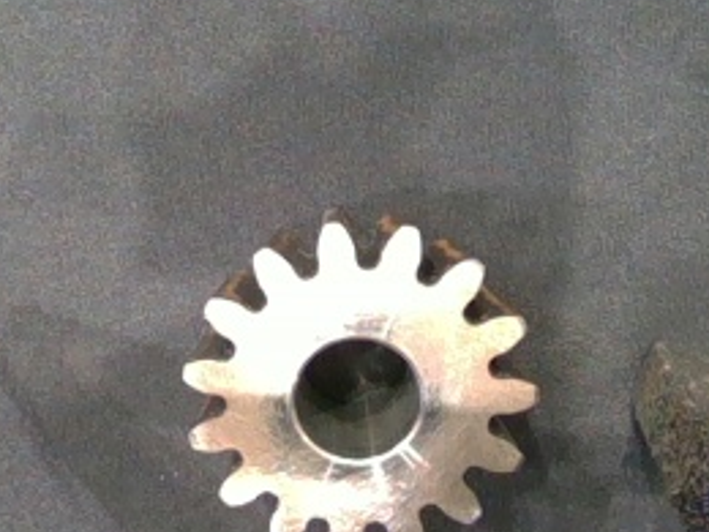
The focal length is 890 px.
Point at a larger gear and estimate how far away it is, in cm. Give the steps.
Pixel: (355, 386)
Edges: (340, 226), (377, 521)
Size in pixels = sqrt((377 - 340)^2 + (521 - 226)^2) = 297 px
Physical size ≈ 3.8 cm
Distance = focal length * physical size / size in pixels = 890 * 3.8 / 297 = 11.4 cm
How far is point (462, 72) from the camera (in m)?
0.117
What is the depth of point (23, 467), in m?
0.140
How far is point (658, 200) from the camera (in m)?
0.119
